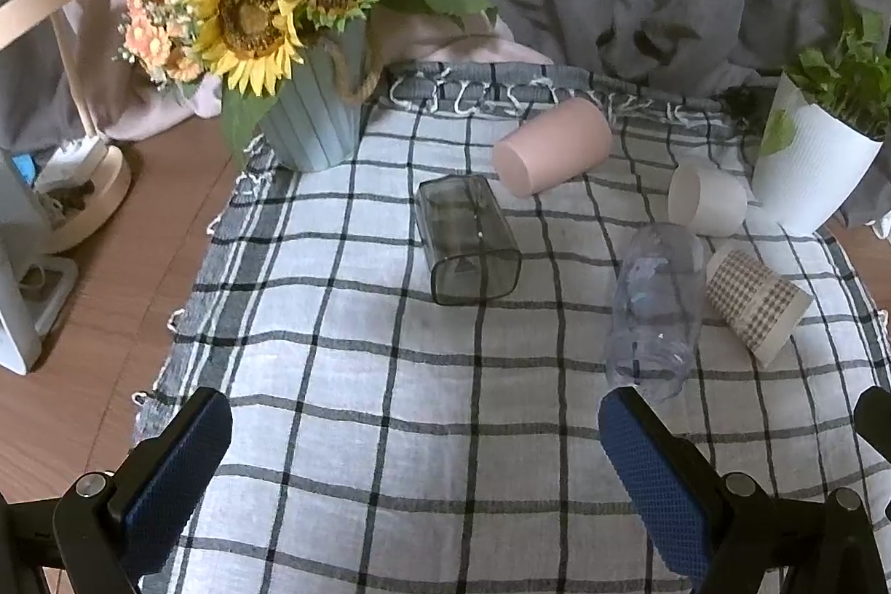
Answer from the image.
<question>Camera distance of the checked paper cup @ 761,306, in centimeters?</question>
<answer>The checked paper cup @ 761,306 sits about 26.3 centimeters away.</answer>
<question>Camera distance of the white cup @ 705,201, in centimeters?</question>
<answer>The white cup @ 705,201 sits about 33.6 centimeters away.</answer>
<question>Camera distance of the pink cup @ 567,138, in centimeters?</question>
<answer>The pink cup @ 567,138 sits about 38.8 centimeters away.</answer>
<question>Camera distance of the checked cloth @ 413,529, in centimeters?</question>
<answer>The checked cloth @ 413,529 sits about 23.9 centimeters away.</answer>
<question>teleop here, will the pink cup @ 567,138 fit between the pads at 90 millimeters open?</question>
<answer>Yep</answer>
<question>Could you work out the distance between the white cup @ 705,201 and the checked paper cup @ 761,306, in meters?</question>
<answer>Around 0.114 meters, point to point.</answer>
